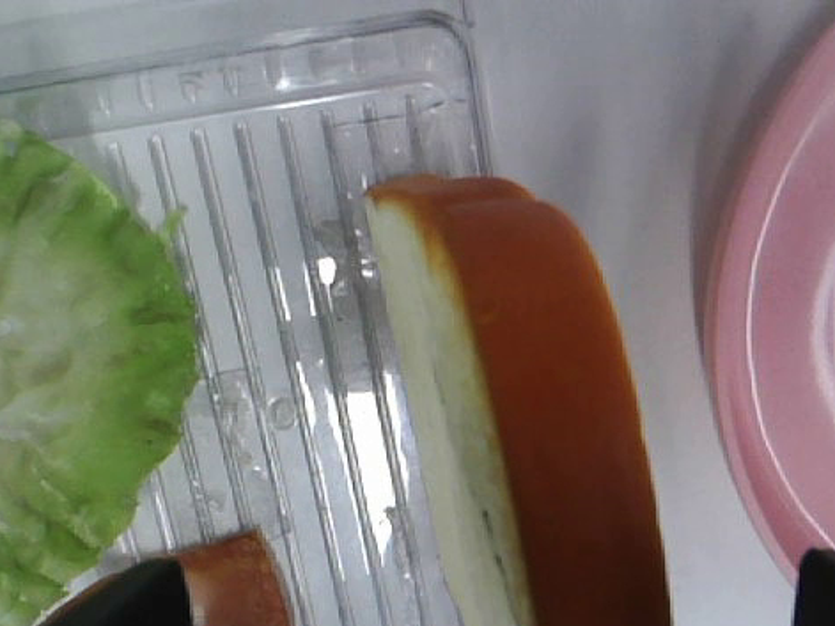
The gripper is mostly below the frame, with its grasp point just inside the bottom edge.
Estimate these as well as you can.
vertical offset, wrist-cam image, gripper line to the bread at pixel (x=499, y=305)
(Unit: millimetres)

up by 44 millimetres

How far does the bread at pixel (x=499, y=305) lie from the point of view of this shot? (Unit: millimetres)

roughly 107 millimetres

